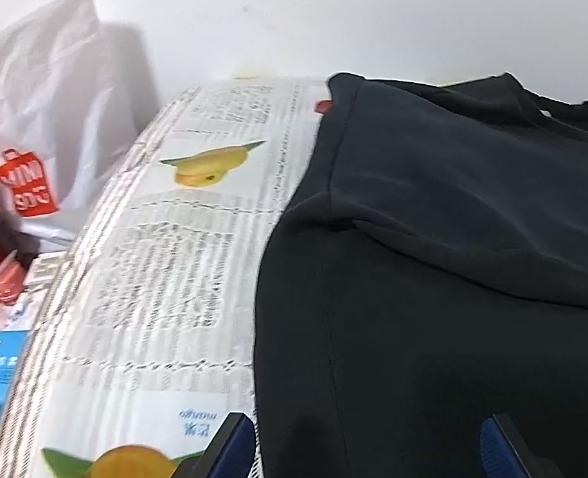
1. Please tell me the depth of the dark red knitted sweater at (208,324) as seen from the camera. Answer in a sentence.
I can't spot any dark red knitted sweater.
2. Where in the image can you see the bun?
I can't spot any bun.
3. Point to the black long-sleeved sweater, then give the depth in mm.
(502,289), 192 millimeters
